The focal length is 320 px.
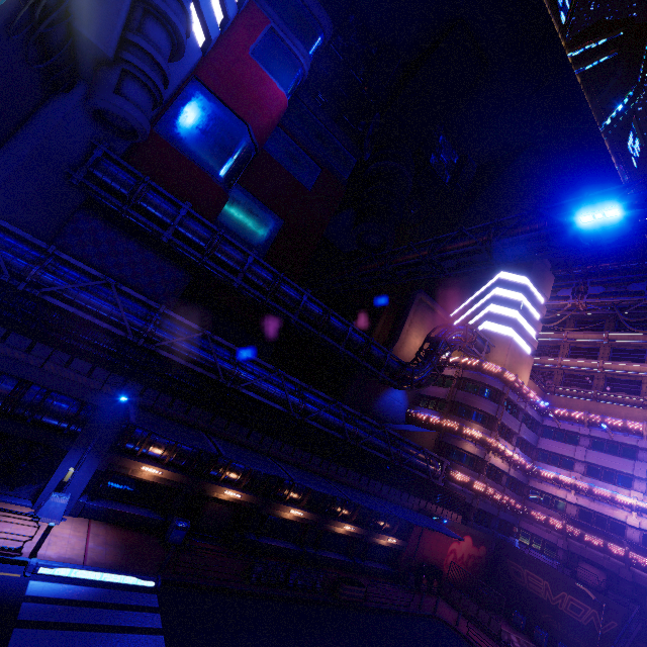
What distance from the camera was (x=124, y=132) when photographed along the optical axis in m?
16.2

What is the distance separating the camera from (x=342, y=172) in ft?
130

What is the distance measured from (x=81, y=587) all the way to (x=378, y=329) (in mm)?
37380

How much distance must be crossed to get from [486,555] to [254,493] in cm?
2854

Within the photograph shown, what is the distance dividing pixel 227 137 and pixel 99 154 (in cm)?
931

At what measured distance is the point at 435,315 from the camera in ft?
144

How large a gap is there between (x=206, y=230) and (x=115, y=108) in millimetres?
7883

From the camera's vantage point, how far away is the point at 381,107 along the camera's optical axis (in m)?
55.4

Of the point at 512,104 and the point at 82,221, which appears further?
the point at 512,104

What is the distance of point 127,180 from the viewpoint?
18.8 m

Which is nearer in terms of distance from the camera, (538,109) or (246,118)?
(246,118)

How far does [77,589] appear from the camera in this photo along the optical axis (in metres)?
11.8

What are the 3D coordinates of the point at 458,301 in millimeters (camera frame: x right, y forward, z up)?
(18930, 45375, 3049)

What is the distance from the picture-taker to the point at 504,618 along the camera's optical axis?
30641 millimetres

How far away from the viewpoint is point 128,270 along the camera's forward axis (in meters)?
19.8

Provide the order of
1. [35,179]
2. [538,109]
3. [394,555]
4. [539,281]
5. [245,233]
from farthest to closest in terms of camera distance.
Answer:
[538,109] → [539,281] → [245,233] → [394,555] → [35,179]

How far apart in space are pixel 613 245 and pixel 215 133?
2618 centimetres

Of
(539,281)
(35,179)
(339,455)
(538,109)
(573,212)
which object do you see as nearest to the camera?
(35,179)

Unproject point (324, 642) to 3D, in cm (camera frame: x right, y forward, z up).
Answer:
(2, 1535, -1514)

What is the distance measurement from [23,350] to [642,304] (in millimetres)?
61728

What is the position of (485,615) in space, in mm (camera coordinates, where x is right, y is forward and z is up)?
(12962, 25844, -23300)

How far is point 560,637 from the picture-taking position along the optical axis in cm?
2798
